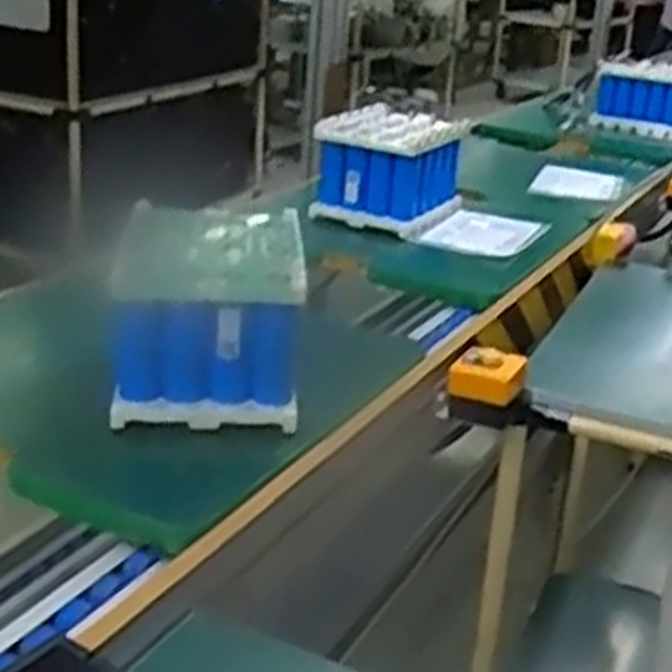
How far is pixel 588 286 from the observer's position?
170.0 centimetres

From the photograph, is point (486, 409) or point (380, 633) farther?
point (380, 633)

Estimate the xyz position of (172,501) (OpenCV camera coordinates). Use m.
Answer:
(-0.156, 0.158, 1.047)

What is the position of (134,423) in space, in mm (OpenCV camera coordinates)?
(-189, 82, 1023)

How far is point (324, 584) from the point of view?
4.845 ft

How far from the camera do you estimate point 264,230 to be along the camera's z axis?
3.687 feet

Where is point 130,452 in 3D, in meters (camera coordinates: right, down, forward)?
(-0.193, 0.110, 1.032)

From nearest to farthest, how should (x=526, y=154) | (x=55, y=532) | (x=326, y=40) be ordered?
(x=55, y=532)
(x=326, y=40)
(x=526, y=154)

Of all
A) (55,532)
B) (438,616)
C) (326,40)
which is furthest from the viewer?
(326,40)

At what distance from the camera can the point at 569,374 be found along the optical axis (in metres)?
1.701

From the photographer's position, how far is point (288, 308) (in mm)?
1011

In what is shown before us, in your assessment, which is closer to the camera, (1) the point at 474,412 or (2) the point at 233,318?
(2) the point at 233,318

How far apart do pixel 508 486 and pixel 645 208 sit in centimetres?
94.4

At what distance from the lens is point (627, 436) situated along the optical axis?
3.965ft

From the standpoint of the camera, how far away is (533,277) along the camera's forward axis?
152.7 cm

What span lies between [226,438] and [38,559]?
19.85 inches

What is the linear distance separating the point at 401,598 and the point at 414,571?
0.142 ft

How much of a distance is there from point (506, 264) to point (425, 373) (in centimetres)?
45.9

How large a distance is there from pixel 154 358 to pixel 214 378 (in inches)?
2.31

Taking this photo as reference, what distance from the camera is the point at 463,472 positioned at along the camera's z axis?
1.497m

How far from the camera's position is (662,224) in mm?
2196

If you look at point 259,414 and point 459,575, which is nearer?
point 259,414

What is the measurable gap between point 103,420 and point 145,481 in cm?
7.3
